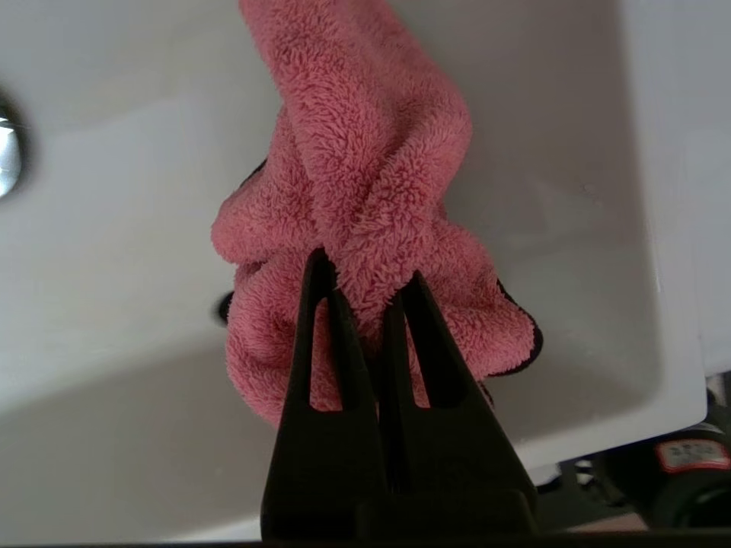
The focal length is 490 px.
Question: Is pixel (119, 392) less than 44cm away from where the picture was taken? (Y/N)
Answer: Y

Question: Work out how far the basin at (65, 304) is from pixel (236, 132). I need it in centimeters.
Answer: 16.2

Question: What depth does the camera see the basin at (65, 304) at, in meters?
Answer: 0.297

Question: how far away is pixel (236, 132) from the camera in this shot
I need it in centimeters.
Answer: 25.1

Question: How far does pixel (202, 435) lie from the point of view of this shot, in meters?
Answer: 0.260

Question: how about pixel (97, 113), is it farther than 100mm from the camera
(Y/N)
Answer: Y

